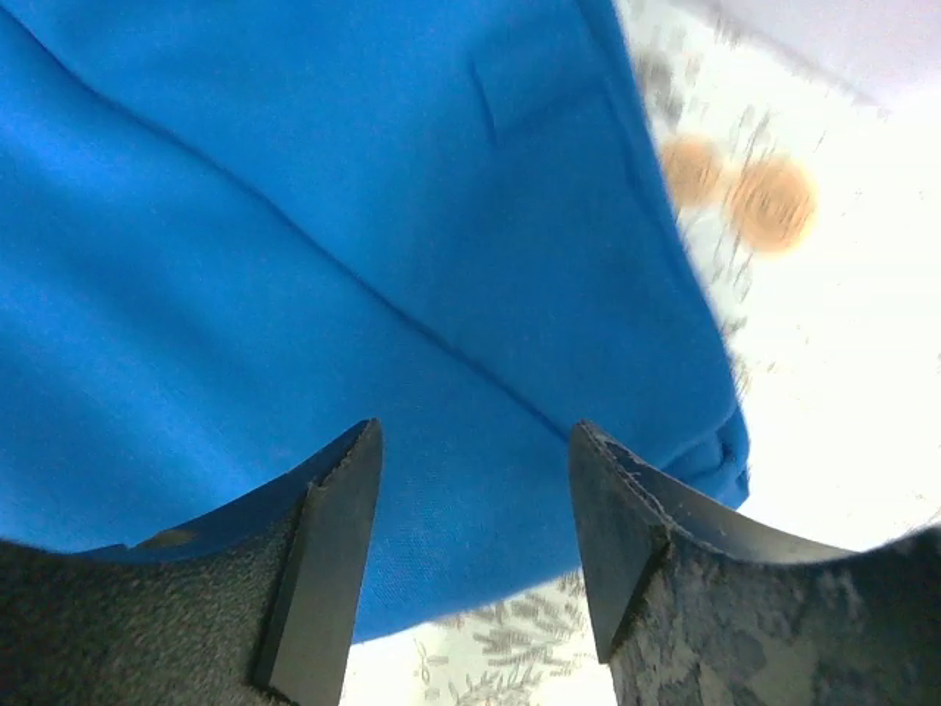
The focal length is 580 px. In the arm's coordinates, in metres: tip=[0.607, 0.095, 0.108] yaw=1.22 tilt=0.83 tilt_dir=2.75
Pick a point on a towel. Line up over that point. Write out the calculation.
Towel: at (291, 221)
Going straight down, the gripper lands at: (469, 410)
Error right in the picture ≈ -0.057 m
Error up in the picture ≈ 0.061 m
Picture right, in the arm's axes = (cos(yaw), sin(yaw)) = (cos(1.22), sin(1.22)) = (0.344, 0.939)
Picture up, in the arm's axes = (-sin(yaw), cos(yaw)) = (-0.939, 0.344)
Move = error right * picture right + error up * picture up = -0.057 * (0.344, 0.939) + 0.061 * (-0.939, 0.344) = (-0.077, -0.033) m
New position = tip + move = (0.607, 0.095) + (-0.077, -0.033) = (0.530, 0.062) m
Length of the move = sqrt((-0.077)^2 + (-0.033)^2) = 0.084 m
Already lined up (within 0.02 m)? 0.084 >= 0.02, so no
